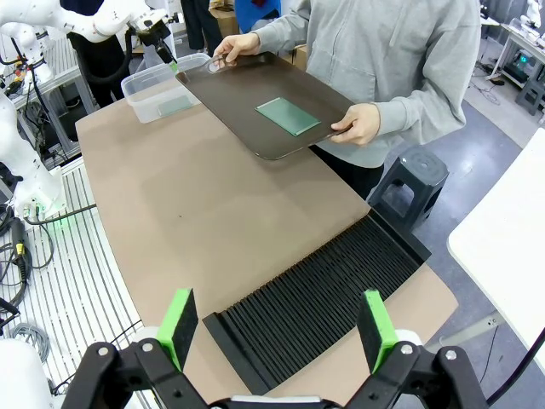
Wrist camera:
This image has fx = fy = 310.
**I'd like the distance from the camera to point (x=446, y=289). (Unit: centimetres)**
About 62.0 centimetres.

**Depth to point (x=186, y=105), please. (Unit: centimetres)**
About 93.6 centimetres.

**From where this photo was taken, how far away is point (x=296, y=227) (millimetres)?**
About 710 millimetres.

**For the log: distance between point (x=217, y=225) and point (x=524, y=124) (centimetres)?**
About 364.7 centimetres.

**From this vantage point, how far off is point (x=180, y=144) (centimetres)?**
About 86.2 centimetres.

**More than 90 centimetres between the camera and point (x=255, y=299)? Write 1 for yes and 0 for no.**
0

